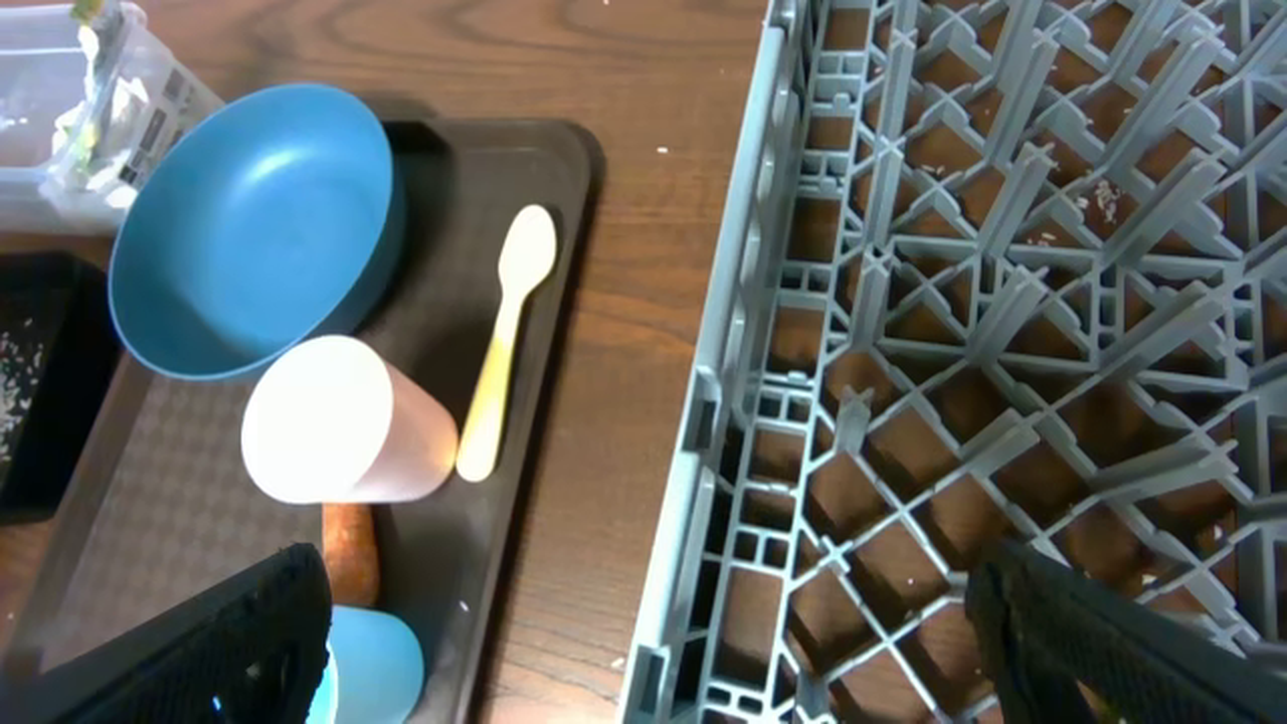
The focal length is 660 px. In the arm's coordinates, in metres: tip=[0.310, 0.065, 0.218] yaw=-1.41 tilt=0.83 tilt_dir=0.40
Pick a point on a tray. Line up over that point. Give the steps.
Tray: at (167, 523)
Going straight down, the gripper lands at: (761, 606)
Offset right in the picture ≈ -0.352 m
Offset up in the picture ≈ 0.044 m
Picture right, in the arm's axes = (cos(yaw), sin(yaw)) = (cos(-1.41), sin(-1.41)) = (0.160, -0.987)
Picture up, in the arm's axes = (-sin(yaw), cos(yaw)) = (0.987, 0.160)
Move = offset right · picture right + offset up · picture up = -0.352 · (0.160, -0.987) + 0.044 · (0.987, 0.160) = (-0.013, 0.354) m
New position = tip + move = (0.310, 0.065) + (-0.013, 0.354) = (0.297, 0.419) m
Length of the move = √((-0.013)² + 0.354²) = 0.354 m
Lined up before moving (within 0.02 m)? 0.354 ≥ 0.02, so no
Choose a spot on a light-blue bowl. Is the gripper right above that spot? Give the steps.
Light-blue bowl: at (256, 250)
Going straight down, the gripper lands at: (761, 606)
Offset right in the picture ≈ -0.326 m
Offset up in the picture ≈ 0.226 m
Picture right, in the arm's axes = (cos(yaw), sin(yaw)) = (cos(-1.41), sin(-1.41)) = (0.160, -0.987)
Picture up, in the arm's axes = (-sin(yaw), cos(yaw)) = (0.987, 0.160)
Move = offset right · picture right + offset up · picture up = -0.326 · (0.160, -0.987) + 0.226 · (0.987, 0.160) = (0.171, 0.358) m
New position = tip + move = (0.310, 0.065) + (0.171, 0.358) = (0.481, 0.423) m
Length of the move = √(0.171² + 0.358²) = 0.397 m
Lined up (within 0.02 m)? 0.397 ≥ 0.02, so no
